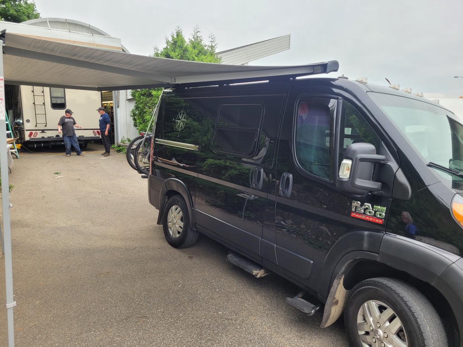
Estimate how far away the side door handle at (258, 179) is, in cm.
323.4
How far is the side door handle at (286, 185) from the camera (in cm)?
294.7
